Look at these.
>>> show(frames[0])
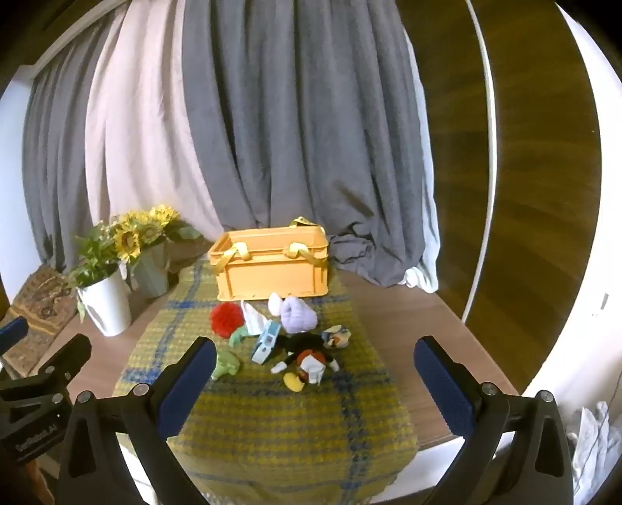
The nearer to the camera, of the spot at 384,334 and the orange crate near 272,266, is the spot at 384,334.
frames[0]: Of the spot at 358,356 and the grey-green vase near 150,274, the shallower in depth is the spot at 358,356.
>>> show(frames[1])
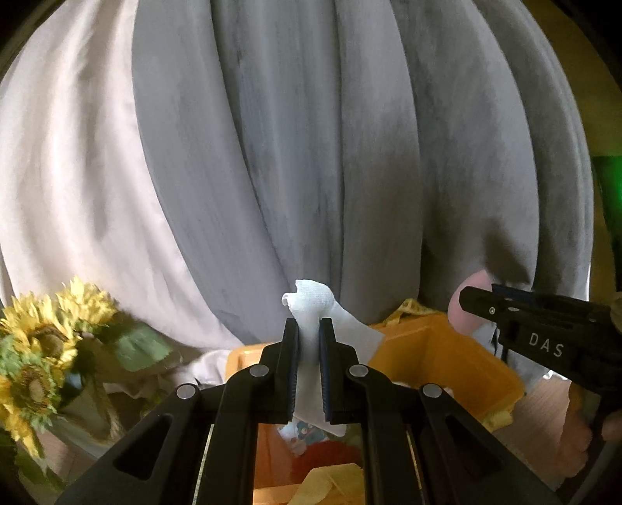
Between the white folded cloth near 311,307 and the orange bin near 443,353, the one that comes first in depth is the white folded cloth.
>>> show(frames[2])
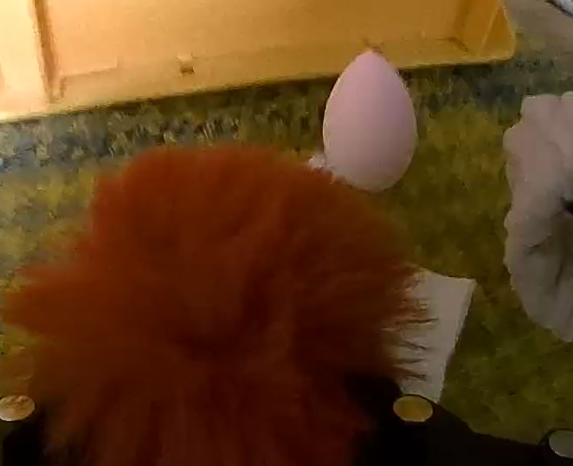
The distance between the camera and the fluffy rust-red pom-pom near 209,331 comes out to 7cm.
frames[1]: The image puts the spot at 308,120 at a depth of 23cm.
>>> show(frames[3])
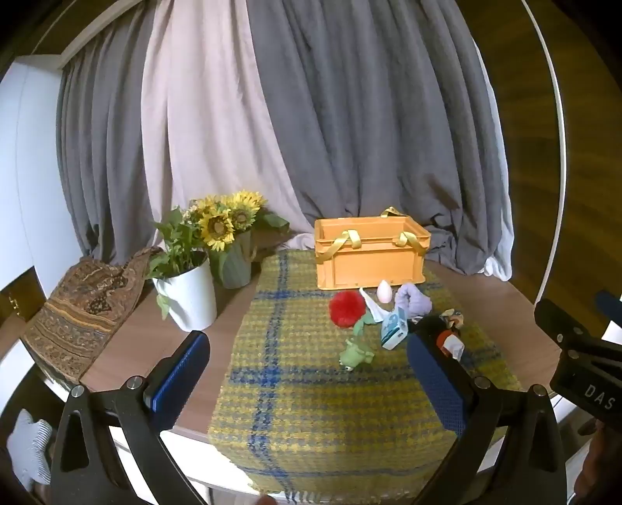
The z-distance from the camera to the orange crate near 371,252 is 56cm.
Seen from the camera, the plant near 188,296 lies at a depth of 45cm.
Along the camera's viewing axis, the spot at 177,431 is 27cm out.
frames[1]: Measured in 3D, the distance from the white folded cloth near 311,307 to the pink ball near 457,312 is 12cm.
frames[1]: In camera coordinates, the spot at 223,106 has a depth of 18cm.
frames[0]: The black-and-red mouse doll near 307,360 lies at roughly 34cm from the camera.
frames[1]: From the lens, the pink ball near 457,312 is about 16cm away.
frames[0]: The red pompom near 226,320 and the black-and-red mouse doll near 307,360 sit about 20cm from each other.
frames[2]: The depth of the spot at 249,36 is 22cm.
